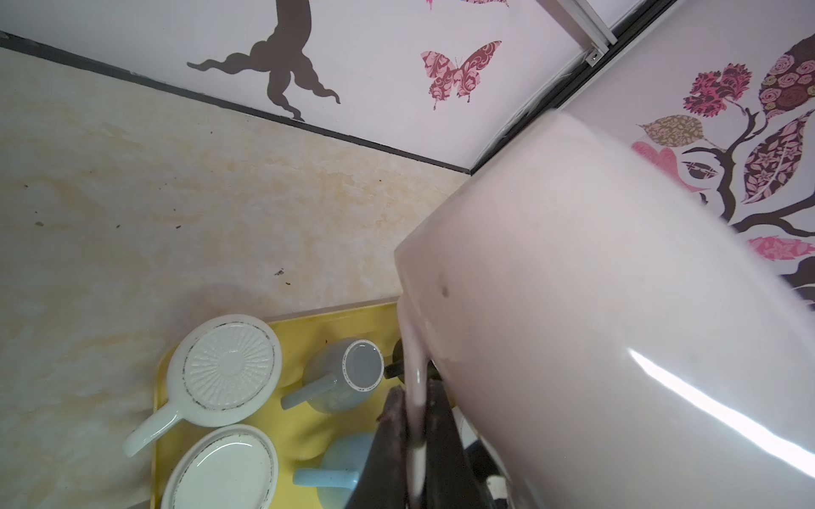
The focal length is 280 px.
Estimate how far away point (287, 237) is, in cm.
45.1
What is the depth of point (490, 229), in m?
0.058
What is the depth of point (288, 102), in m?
0.560
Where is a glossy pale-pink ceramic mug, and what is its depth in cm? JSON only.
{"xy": [615, 338], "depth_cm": 5.0}
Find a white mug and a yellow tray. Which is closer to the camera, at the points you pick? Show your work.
White mug: at (344, 372), depth ≈ 30.7 cm
Yellow tray: at (301, 430), depth ≈ 34.9 cm
Depths: 30.7 < 34.9
Answer: white mug
